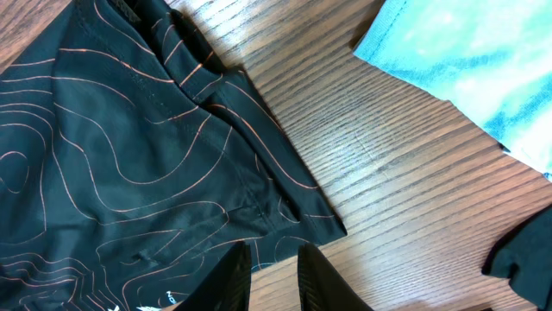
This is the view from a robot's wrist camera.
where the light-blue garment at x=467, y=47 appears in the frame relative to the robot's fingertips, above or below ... above
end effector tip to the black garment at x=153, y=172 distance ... 115 millimeters
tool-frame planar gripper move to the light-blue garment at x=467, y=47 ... right by 96 millimeters; up by 62 millimeters
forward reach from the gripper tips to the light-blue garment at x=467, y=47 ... 76 millimeters
